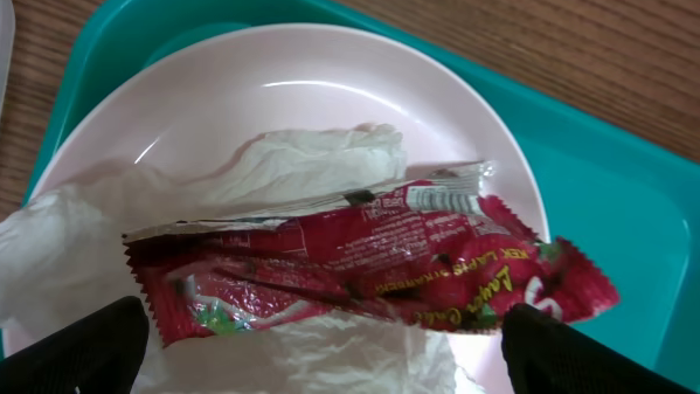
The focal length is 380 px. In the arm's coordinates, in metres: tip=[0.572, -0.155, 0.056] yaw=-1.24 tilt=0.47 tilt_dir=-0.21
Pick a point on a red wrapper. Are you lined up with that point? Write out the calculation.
Red wrapper: at (415, 253)
Spot straight below the gripper: (310, 298)
Gap right in the image ≈ 0.034 m
Gap up in the image ≈ 0.012 m
Image right, in the arm's axes = (cos(yaw), sin(yaw)) = (cos(-1.24), sin(-1.24)) = (0.325, -0.946)
Image up, in the arm's axes = (-sin(yaw), cos(yaw)) = (0.946, 0.325)
Move = gap right × image right + gap up × image up = 0.034 × (0.325, -0.946) + 0.012 × (0.946, 0.325) = (0.022, -0.028) m
New position = tip + move = (0.572, -0.155) + (0.022, -0.028) = (0.594, -0.183) m
Distance to move = √(0.022² + (-0.028)²) = 0.036 m
Lined up (within 0.02 m)? 0.036 ≥ 0.02, so no
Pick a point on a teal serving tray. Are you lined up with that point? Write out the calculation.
Teal serving tray: at (618, 185)
Spot straight below the gripper: (310, 298)
Gap right in the image ≈ 0.161 m
Gap up in the image ≈ 0.030 m
Image right, in the arm's axes = (cos(yaw), sin(yaw)) = (cos(-1.24), sin(-1.24)) = (0.325, -0.946)
Image up, in the arm's axes = (-sin(yaw), cos(yaw)) = (0.946, 0.325)
Move = gap right × image right + gap up × image up = 0.161 × (0.325, -0.946) + 0.030 × (0.946, 0.325) = (0.081, -0.143) m
New position = tip + move = (0.572, -0.155) + (0.081, -0.143) = (0.653, -0.298) m
Distance to move = √(0.081² + (-0.143)²) = 0.164 m
Lined up (within 0.02 m)? 0.164 ≥ 0.02, so no
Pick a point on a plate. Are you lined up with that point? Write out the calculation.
Plate: at (268, 78)
Spot straight below the gripper: (310, 298)
Gap right in the image ≈ -0.009 m
Gap up in the image ≈ 0.069 m
Image right, in the arm's axes = (cos(yaw), sin(yaw)) = (cos(-1.24), sin(-1.24)) = (0.325, -0.946)
Image up, in the arm's axes = (-sin(yaw), cos(yaw)) = (0.946, 0.325)
Move = gap right × image right + gap up × image up = -0.009 × (0.325, -0.946) + 0.069 × (0.946, 0.325) = (0.062, 0.031) m
New position = tip + move = (0.572, -0.155) + (0.062, 0.031) = (0.634, -0.124) m
Distance to move = √(0.062² + 0.031²) = 0.069 m
Lined up (within 0.02 m)? 0.069 ≥ 0.02, so no
